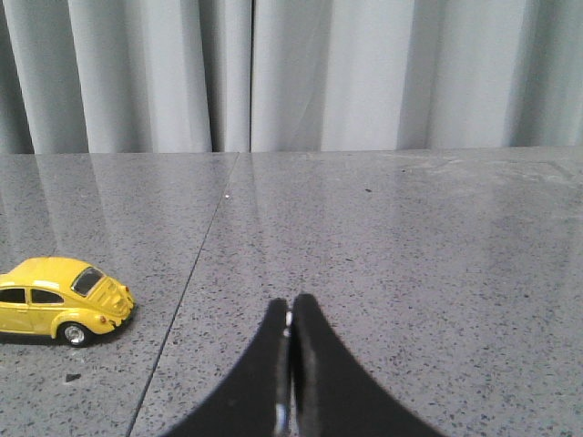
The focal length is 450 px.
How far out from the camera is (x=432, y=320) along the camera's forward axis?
0.287 m

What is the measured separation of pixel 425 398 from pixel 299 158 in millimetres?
466

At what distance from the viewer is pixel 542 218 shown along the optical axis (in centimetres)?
43.9

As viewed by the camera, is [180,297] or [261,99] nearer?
[180,297]

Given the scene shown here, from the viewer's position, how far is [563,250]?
376mm

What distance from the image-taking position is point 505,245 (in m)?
0.386

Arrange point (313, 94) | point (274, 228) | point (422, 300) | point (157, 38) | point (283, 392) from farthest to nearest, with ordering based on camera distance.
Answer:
point (313, 94) → point (157, 38) → point (274, 228) → point (422, 300) → point (283, 392)

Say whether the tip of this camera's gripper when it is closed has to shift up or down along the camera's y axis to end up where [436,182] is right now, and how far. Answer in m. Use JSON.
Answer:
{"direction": "up", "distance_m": 0.063}

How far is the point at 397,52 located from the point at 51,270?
21.51 inches

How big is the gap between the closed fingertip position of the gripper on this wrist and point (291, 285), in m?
0.213

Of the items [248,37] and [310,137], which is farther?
[310,137]

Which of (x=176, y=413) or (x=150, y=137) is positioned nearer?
(x=176, y=413)

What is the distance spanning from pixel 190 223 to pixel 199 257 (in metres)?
0.075

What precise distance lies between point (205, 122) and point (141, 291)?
1.381ft

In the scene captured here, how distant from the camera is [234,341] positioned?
0.269 m

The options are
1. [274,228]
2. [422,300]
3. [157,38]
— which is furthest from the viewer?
[157,38]

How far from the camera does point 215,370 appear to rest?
24.7 cm

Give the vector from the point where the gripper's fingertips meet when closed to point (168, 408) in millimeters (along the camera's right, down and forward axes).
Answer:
(-62, 67, 106)

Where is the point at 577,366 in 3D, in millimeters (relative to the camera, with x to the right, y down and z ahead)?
(158, 86, 246)

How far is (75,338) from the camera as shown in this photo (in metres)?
0.265

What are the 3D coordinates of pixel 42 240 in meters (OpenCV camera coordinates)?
(-0.220, 0.029, 0.404)

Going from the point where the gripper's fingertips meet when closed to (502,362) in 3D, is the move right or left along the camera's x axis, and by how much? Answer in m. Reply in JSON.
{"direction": "right", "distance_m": 0.115}

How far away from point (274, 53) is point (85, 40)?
10.62 inches

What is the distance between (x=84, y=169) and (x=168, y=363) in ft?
1.444

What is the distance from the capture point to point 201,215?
0.458 metres

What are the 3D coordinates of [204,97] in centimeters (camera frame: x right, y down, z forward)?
(-12.8, -16.7, 68.3)

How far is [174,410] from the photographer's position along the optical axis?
0.222 m
